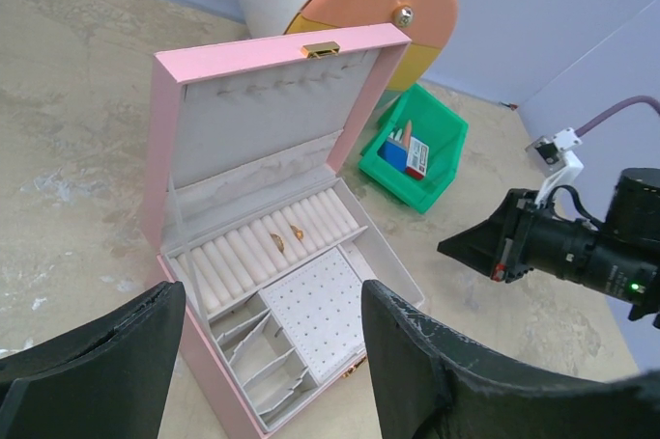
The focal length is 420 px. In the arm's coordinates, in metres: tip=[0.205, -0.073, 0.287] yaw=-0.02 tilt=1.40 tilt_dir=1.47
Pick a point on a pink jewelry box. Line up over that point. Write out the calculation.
Pink jewelry box: pixel (257, 222)
Going straight down, the gripper lands at: (151, 398)
Offset right in the picture ~ 0.065 m
Offset up in the picture ~ 0.159 m
Picture right, in the arm's axes = (cos(yaw), sin(yaw)) = (cos(-0.02), sin(-0.02)) = (1.000, -0.020)
Picture up, in the arm's axes = (-sin(yaw), cos(yaw)) = (0.020, 1.000)
Move = offset right * picture right + offset up * picture up = 0.065 * (1.000, -0.020) + 0.159 * (0.020, 1.000) = (0.068, 0.158) m
Goal = tip + move = (0.205, -0.073) + (0.068, 0.158) = (0.273, 0.085) m
Distance to move = sqrt(0.068**2 + 0.158**2) = 0.172 m
Lined up before moving (within 0.02 m)? 0.172 >= 0.02, so no
